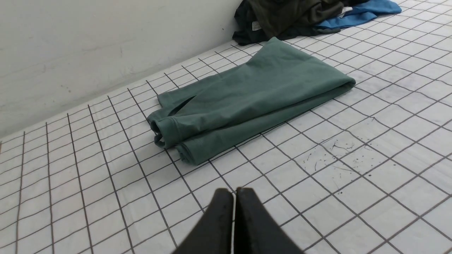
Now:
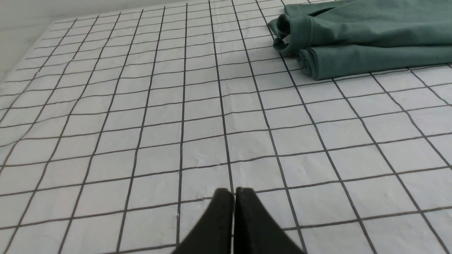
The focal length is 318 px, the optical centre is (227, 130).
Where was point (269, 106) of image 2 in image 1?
[164, 203]
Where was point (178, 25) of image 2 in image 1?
[64, 141]
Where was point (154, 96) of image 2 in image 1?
[57, 229]
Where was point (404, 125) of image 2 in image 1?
[265, 188]
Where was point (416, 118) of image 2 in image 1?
[272, 178]
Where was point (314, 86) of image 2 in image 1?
[196, 171]
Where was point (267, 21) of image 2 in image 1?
[145, 115]
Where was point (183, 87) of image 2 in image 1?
[84, 209]
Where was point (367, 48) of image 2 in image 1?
[224, 130]
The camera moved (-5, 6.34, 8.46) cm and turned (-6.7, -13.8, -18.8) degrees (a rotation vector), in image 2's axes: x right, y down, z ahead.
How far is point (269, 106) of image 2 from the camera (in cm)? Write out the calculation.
Match in image 1: (164, 203)
Lens distortion: small
Without the rotation = (164, 203) rotated by (6.7, 13.8, 18.8) degrees = (227, 153)
Parallax in y = 153 − 106 = 47 px
Pixels from centre = 153 − 130 = 23 px
Depth = (focal length × move down − pixels from centre × move ahead) ÷ parallax = (318 × 6.34 − 23 × 8.46) ÷ 47 = (2016.12 − 194.58) ÷ 47 = 1821.54 ÷ 47 = 38.8 cm
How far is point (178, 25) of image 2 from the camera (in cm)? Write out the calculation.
Match in image 1: (64, 141)
Lens distortion: small
Without the rotation = (64, 141) rotated by (6.7, 13.8, 18.8) degrees = (160, 67)
Parallax in y = 67 − 25 = 42 px
Pixels from centre = 67 − 130 = -63 px
Depth = (focal length × move down − pixels from centre × move ahead) ÷ parallax = (318 × 6.34 − (-63) × 8.46) ÷ 42 = (2016.12 − (-532.98)) ÷ 42 = 2549.1 ÷ 42 = 60.7 cm
